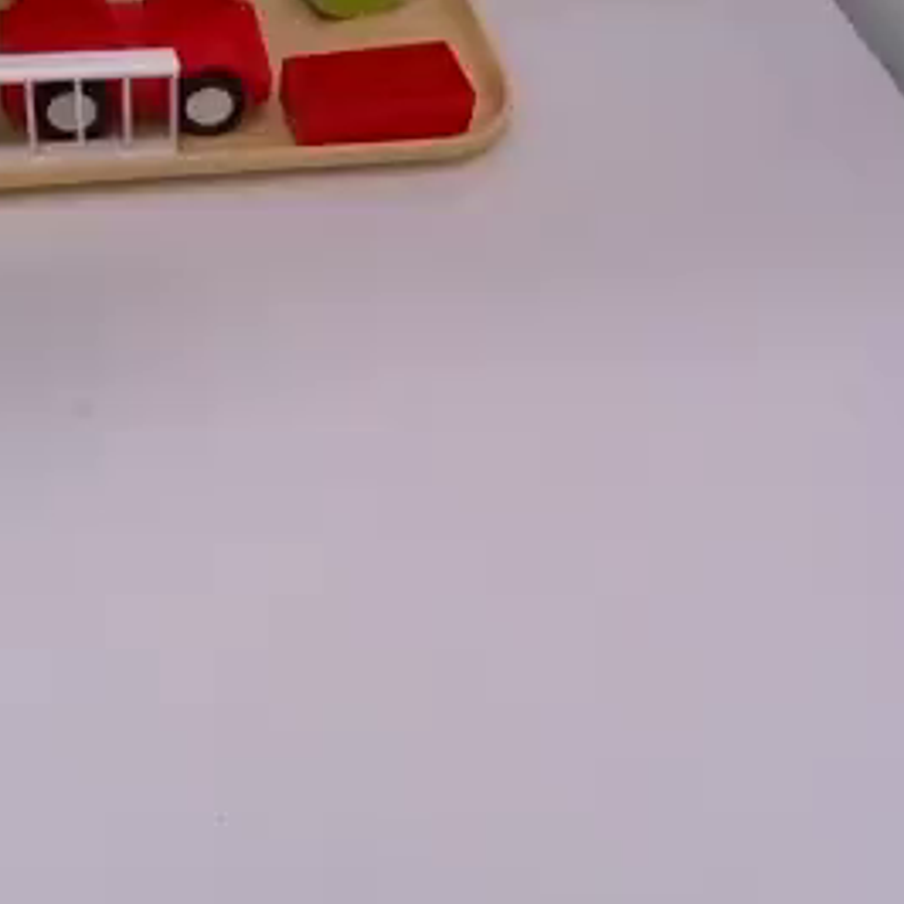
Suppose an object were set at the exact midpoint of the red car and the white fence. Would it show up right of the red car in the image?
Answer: No.
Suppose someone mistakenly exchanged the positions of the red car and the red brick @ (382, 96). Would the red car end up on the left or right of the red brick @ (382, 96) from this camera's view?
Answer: Right.
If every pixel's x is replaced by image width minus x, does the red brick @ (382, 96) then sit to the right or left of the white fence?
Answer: Left.
